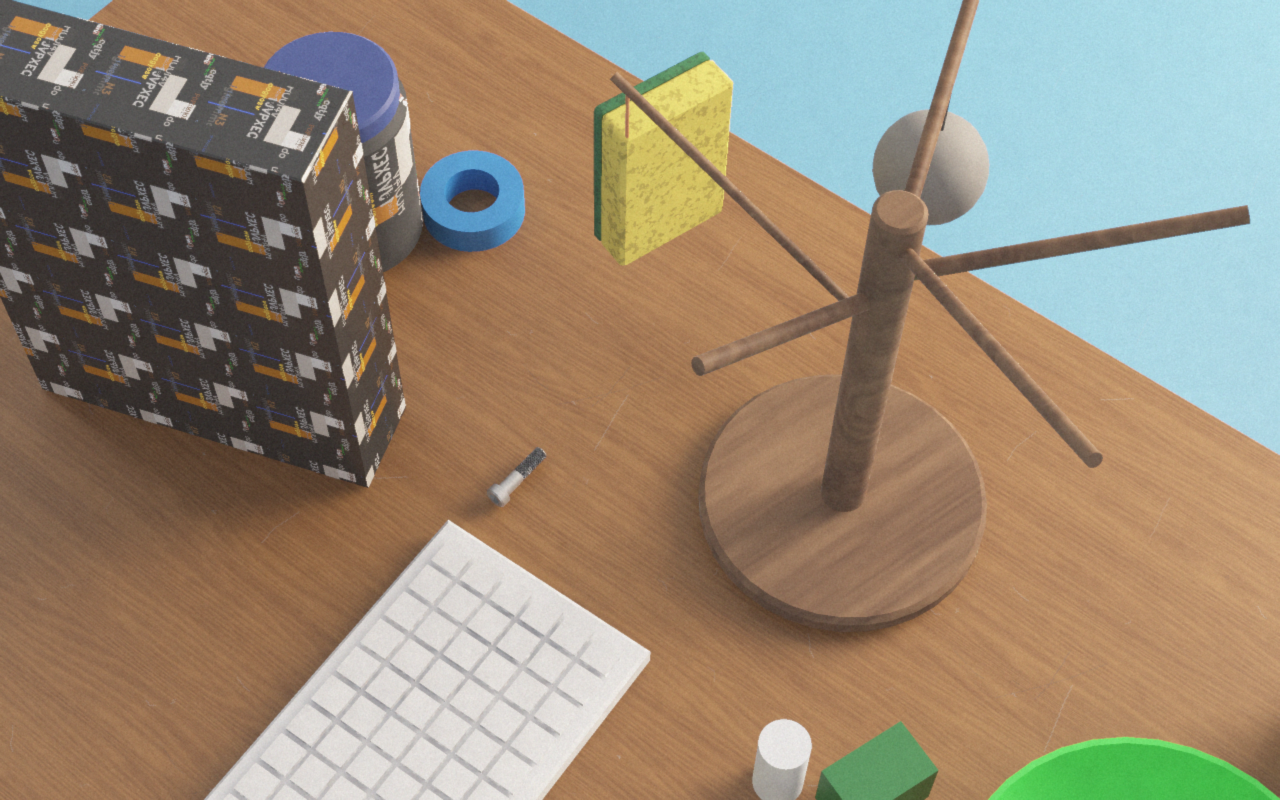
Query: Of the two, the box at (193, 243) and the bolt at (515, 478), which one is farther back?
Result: the bolt
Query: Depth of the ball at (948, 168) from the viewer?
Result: 99.5 cm
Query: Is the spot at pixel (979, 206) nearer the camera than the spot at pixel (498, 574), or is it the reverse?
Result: the spot at pixel (498, 574)
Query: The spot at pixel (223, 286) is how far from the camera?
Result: 92.0 cm
